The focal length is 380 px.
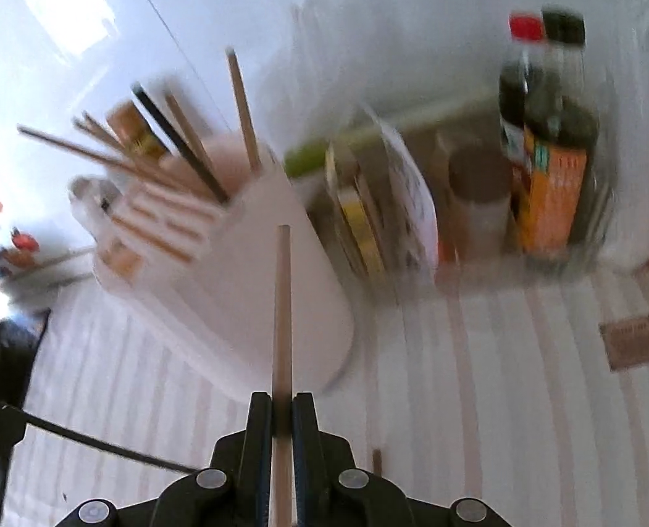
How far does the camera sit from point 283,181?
0.792ft

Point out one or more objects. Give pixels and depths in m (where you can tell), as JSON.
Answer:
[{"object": "holder", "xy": [259, 282], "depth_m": 0.231}, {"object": "black chopstick", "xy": [84, 437]}, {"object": "light wooden chopstick", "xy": [281, 331], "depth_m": 0.126}]

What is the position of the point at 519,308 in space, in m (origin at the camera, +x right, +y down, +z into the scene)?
(0.183, 0.037, 0.323)

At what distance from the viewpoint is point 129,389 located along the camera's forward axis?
376 mm

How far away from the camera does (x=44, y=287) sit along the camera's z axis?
559 millimetres

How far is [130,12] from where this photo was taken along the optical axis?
0.245 metres

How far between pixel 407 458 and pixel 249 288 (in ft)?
0.620

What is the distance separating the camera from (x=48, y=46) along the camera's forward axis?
0.824ft

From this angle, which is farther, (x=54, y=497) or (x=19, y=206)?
(x=19, y=206)

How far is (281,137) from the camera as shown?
0.362 meters

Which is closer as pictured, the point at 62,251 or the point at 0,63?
the point at 0,63

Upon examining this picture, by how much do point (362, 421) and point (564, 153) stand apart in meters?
0.277

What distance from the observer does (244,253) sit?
0.713 ft

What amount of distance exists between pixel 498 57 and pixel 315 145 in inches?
8.01

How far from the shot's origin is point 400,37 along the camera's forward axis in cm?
30.1

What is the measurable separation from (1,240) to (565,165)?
0.763m

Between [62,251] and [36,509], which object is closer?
[36,509]

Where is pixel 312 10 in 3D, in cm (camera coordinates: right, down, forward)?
(-0.4, -21.8, 27.6)
